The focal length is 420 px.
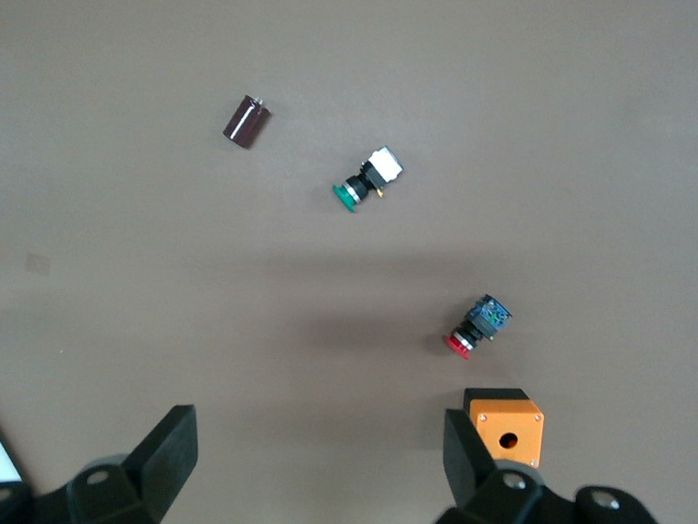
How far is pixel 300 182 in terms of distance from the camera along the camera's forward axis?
50.1cm

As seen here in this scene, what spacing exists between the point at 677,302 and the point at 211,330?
0.587m

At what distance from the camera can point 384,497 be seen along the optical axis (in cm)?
57.5

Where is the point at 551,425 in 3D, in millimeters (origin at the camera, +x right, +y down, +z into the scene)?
(263, 213, 553)

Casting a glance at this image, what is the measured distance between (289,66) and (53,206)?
1.090ft

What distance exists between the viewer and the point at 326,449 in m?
0.563

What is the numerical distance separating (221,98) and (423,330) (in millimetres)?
367

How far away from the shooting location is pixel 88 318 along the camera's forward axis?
0.534 meters

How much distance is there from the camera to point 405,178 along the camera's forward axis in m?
0.498

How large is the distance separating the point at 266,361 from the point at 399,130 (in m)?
0.329

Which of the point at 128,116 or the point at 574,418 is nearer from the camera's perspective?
the point at 128,116

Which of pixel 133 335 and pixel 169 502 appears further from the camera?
pixel 133 335

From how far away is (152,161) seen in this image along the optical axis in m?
0.498

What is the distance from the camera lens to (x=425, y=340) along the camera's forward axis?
0.534 m

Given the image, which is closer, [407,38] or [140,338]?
[407,38]

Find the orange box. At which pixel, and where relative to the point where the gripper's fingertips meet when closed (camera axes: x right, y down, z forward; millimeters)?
(505, 424), offset (188, 125, 320)

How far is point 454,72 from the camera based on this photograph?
1.562 feet

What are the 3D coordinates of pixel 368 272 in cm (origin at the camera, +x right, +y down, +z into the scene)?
(2.0, 1.1, 51.9)
